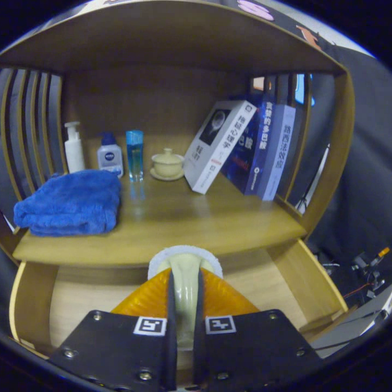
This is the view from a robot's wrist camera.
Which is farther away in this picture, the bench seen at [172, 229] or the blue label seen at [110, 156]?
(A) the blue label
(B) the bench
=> A
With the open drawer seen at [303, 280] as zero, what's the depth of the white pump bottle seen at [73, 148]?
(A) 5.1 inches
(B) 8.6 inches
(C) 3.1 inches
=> C
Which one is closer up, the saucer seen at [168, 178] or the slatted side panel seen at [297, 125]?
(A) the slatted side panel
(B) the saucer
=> A
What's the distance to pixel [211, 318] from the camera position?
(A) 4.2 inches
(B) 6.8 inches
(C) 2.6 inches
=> C
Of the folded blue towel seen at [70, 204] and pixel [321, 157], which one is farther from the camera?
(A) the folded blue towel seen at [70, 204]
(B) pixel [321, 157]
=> B
